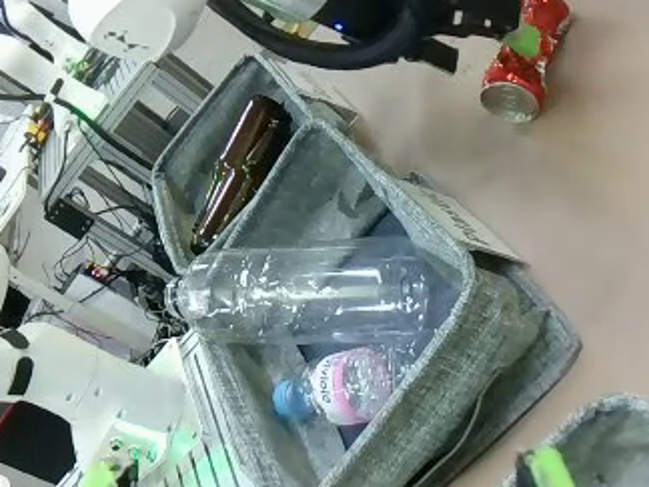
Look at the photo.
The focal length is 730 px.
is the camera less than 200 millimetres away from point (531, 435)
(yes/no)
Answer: no
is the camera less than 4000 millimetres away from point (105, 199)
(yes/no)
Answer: yes
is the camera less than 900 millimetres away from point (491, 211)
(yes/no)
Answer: yes
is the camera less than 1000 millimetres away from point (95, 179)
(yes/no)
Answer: no
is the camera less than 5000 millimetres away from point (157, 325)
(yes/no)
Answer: yes
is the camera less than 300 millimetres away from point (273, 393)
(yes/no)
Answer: no
